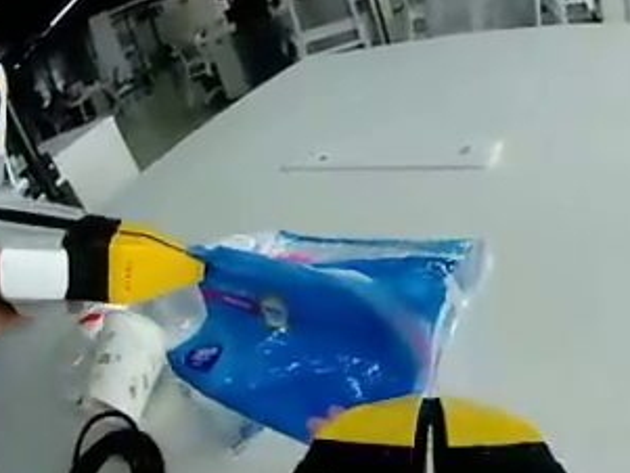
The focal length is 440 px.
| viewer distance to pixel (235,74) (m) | 4.12 |
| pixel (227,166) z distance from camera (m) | 0.72 |
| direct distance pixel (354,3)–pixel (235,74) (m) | 1.77 |
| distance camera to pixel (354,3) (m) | 2.69 |
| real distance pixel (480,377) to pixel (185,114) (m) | 4.65 |
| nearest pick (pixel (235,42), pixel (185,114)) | pixel (235,42) |
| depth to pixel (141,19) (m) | 4.80 |
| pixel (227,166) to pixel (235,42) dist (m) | 3.49 |
